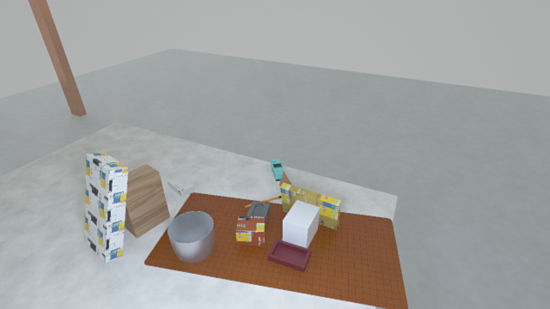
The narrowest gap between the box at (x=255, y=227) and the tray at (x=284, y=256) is 3 cm.
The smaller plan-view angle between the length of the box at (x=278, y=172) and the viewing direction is 11°.
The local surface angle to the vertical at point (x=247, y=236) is 0°.
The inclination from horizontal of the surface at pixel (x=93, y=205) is 71°.
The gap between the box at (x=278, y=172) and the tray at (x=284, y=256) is 29 cm.
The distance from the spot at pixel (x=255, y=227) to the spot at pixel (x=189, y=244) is 18 cm.
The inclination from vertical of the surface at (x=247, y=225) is 90°.
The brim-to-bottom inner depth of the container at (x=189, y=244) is 8 cm.
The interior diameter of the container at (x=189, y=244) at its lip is 11 cm.
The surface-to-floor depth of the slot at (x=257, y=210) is 1 cm.
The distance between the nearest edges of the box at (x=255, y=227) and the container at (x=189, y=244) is 6 cm.
